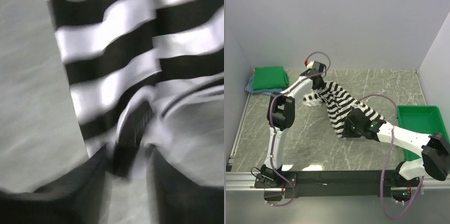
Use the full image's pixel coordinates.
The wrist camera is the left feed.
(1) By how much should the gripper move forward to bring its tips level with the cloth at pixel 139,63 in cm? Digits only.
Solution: 6.4
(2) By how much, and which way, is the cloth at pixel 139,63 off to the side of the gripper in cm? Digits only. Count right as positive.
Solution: +0.6
